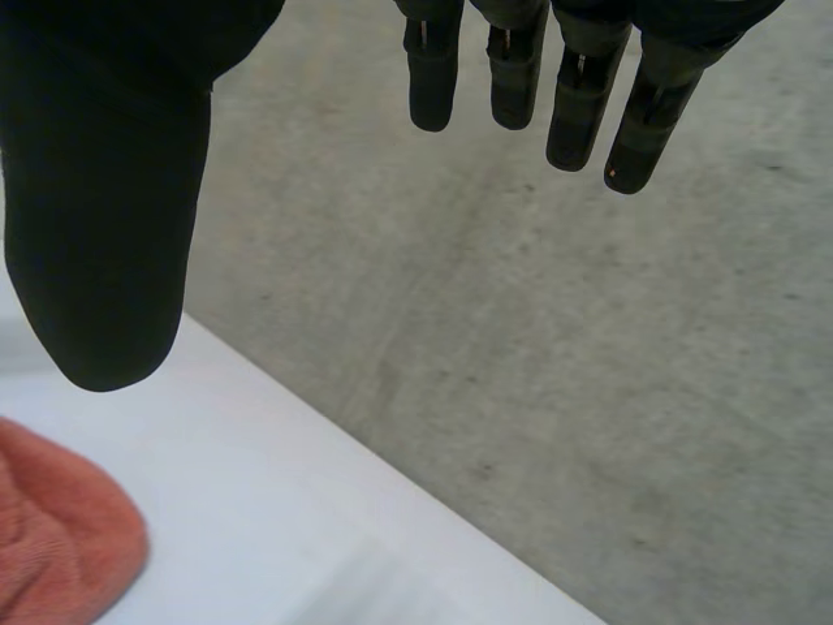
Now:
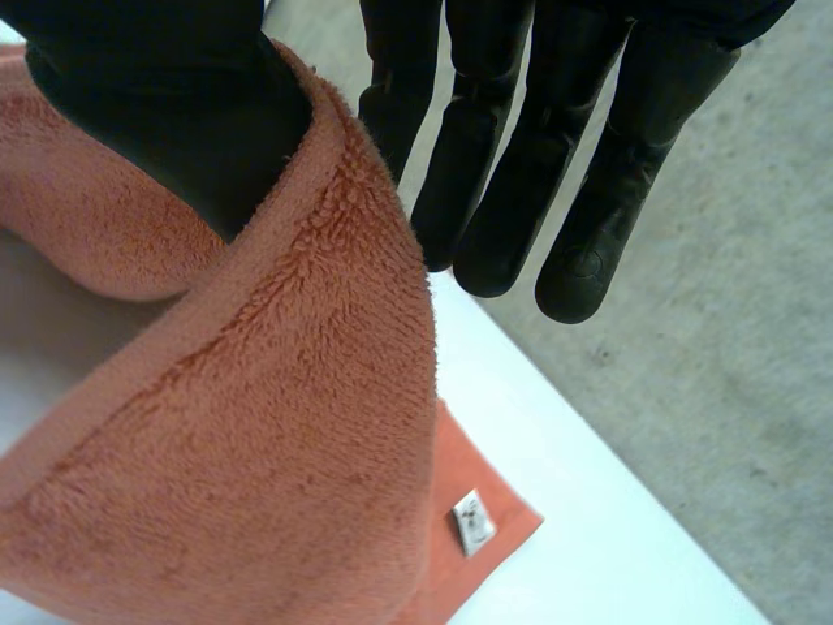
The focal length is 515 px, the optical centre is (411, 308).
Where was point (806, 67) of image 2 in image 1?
[570, 203]
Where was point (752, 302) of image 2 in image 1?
[590, 394]
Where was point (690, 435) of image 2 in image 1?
[577, 524]
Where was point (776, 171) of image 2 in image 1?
[574, 284]
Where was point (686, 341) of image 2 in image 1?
[549, 440]
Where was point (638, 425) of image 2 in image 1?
[532, 526]
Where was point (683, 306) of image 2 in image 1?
[538, 409]
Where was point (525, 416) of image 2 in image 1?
[424, 551]
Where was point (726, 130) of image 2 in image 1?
[529, 258]
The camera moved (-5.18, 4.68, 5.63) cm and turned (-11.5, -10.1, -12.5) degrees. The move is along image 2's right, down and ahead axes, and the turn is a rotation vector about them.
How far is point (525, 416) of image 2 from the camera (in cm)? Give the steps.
Match in image 1: (424, 551)
Lens distortion: small
With the camera's turn undone = (424, 551) rotated by (11.5, 10.1, 12.5) degrees = (472, 443)
Shift in x = 472 - 525 = -53 px
Pixels from centre = 472 - 411 = 61 px
Depth = (focal length * move right - pixels from centre * move ahead) / shift = (515 * (-5.18) - 61 * 5.63) / (-53) = (-2667.7 - 343.43) / (-53) = -3011.13 / (-53) = 56.8 cm
